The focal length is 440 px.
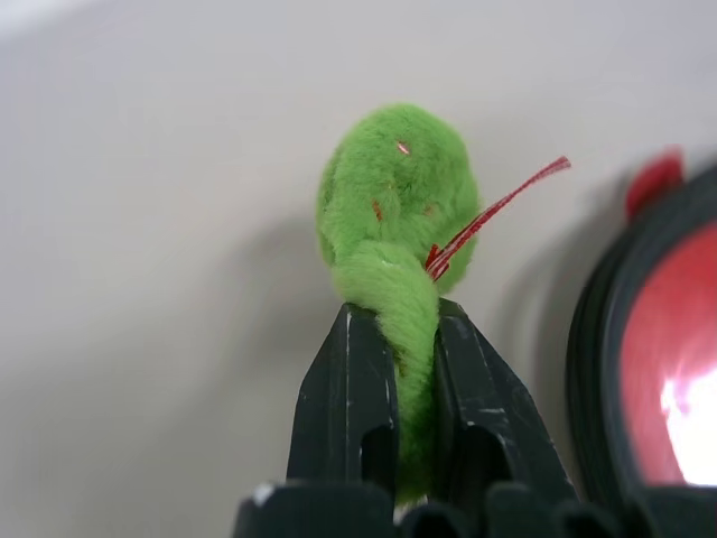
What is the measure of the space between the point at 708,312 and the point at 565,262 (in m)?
0.041

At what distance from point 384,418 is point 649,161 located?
147 mm

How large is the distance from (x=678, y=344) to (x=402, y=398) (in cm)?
10.0

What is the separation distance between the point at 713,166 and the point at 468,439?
0.478 feet

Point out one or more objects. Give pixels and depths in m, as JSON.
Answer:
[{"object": "fuzzy green toy", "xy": [397, 213], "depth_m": 0.096}]

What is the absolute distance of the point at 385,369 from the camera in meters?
0.066

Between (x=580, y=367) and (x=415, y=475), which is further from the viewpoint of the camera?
(x=580, y=367)

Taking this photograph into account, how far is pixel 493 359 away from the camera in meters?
0.072

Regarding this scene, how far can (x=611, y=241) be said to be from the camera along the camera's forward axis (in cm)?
14.3

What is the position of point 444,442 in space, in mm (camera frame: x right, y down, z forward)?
(13, 25, 65)

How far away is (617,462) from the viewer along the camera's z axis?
0.364 ft

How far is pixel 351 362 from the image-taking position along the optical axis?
0.068 meters

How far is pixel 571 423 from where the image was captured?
0.404ft

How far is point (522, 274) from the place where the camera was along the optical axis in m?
0.141

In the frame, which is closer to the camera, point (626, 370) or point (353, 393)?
point (353, 393)

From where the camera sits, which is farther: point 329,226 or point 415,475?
point 329,226

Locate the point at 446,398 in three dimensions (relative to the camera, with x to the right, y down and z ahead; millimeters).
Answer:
(13, 19, 64)

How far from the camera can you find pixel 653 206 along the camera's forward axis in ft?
0.462
